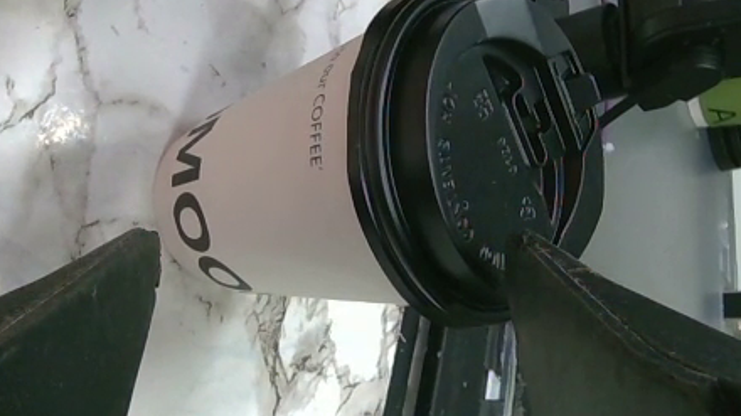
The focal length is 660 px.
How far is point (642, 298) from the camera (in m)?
0.102
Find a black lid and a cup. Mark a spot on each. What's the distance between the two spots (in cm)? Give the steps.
Black lid: at (475, 144), depth ≈ 15.6 cm
Cup: at (378, 177), depth ≈ 14.5 cm
Difference across the image ≈ 2.5 cm
Depth difference = 15.6 - 14.5 = 1.1 cm
Distance = √(difference across the image² + depth difference²) = √(2.5² + 1.1²) = 2.7 cm
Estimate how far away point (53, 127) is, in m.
0.203
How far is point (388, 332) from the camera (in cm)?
30.7
